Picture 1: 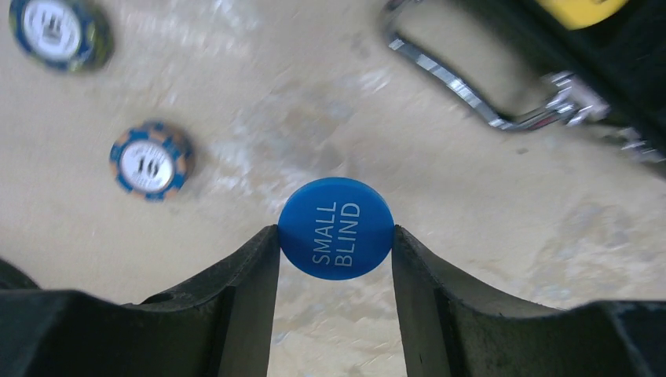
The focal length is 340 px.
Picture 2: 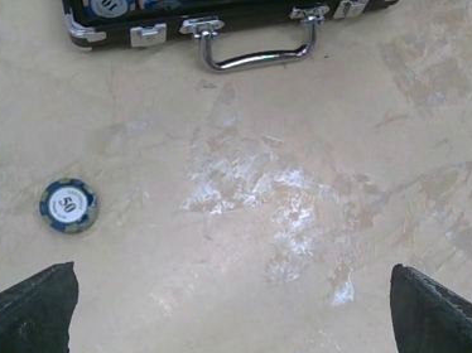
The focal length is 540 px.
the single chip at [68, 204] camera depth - 0.392 m.
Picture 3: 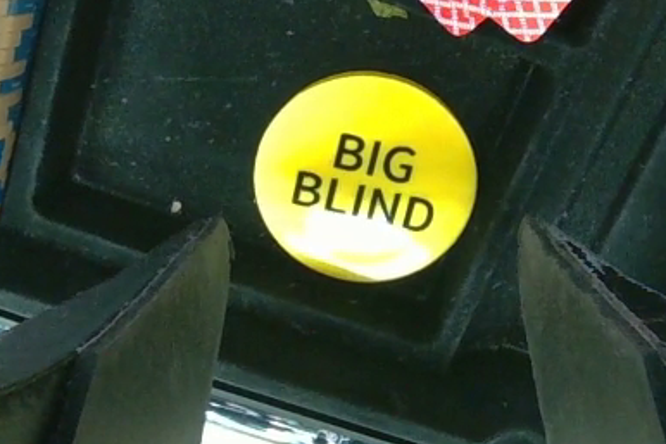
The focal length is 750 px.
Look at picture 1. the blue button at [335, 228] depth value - 0.144 m.
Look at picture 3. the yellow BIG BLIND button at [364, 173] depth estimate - 0.165 m.
